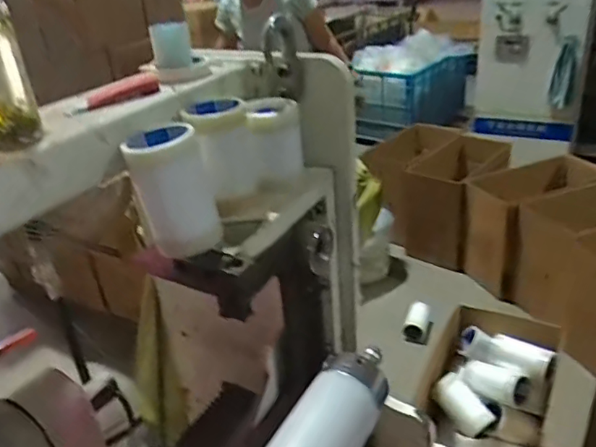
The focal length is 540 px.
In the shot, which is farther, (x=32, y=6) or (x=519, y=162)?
(x=519, y=162)

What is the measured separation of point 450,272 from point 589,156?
64.0cm

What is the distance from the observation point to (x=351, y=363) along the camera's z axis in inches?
21.96

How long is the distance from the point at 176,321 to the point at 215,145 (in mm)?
671

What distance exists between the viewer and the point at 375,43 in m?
1.762

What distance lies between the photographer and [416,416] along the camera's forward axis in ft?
3.412

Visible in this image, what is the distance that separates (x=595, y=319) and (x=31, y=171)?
1511 mm

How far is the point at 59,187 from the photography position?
57.0 cm

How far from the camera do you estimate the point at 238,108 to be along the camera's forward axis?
0.692 m

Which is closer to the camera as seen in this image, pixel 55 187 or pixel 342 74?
pixel 55 187

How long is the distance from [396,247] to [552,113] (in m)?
0.789

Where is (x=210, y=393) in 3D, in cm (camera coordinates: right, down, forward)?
(-21.7, 42.1, 133.3)

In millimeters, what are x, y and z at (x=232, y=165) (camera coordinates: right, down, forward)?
(-86, -76, 710)

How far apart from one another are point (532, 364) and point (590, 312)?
35.2 centimetres

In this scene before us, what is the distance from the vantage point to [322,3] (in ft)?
5.766

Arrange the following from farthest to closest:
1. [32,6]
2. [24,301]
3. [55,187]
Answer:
1. [24,301]
2. [32,6]
3. [55,187]

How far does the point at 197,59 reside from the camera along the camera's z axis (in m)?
0.723

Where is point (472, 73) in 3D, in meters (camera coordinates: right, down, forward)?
(0.542, -0.466, 1.673)

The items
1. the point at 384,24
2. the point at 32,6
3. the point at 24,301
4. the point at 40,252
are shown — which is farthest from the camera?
the point at 24,301

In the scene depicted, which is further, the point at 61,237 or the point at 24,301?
the point at 24,301

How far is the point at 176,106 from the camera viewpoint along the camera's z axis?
0.659 m

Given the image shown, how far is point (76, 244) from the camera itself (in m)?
1.760

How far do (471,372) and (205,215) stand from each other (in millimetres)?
957
